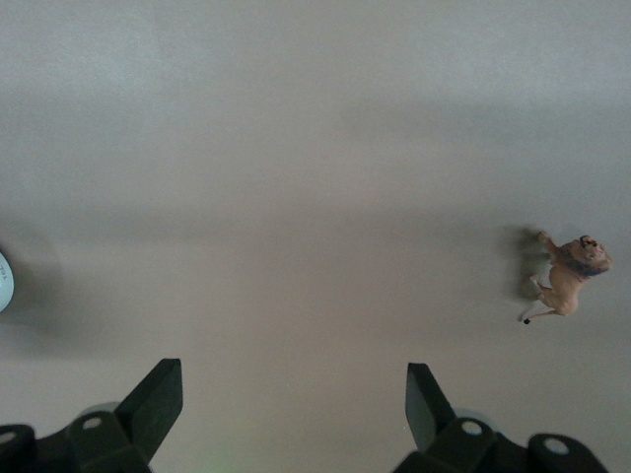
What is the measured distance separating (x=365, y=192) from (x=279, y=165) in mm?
89

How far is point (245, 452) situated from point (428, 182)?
0.42m

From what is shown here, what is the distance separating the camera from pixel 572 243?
1.180 ft

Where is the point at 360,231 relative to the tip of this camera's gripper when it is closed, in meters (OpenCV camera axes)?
(0.054, -0.072, 0.233)

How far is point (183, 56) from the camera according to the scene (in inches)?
13.06

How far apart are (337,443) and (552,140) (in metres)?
0.45

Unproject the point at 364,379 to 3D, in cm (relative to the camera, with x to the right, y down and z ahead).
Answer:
(5.6, 17.2, 47.1)

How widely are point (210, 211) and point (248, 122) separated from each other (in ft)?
0.32

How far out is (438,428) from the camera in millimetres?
114

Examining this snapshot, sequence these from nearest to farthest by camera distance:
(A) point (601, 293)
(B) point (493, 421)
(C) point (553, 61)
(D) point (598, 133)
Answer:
(C) point (553, 61) → (D) point (598, 133) → (A) point (601, 293) → (B) point (493, 421)

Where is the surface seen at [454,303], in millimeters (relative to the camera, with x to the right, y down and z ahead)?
(154, 71, 434)

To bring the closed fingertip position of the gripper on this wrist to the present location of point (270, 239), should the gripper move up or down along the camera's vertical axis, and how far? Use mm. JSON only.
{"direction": "up", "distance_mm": 63}

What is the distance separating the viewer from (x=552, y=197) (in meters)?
0.39

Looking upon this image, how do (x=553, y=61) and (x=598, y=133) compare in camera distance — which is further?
(x=598, y=133)

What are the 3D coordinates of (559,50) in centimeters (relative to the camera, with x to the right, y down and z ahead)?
(21.5, -17.0, 33.8)

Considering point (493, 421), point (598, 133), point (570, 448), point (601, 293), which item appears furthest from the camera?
point (493, 421)

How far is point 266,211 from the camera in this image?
38.7 centimetres

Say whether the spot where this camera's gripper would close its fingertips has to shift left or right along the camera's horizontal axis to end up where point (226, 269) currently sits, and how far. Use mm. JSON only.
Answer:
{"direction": "left", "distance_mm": 89}

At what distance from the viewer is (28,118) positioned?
34.7 cm

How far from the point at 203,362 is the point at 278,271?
0.15 metres

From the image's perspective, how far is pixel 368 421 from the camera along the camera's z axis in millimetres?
497

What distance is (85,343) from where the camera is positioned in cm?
44.0

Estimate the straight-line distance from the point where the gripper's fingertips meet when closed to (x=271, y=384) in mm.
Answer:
331

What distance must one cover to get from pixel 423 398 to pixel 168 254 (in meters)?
0.34

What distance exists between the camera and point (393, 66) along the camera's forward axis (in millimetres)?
340

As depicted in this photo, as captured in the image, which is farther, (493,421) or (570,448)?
(493,421)
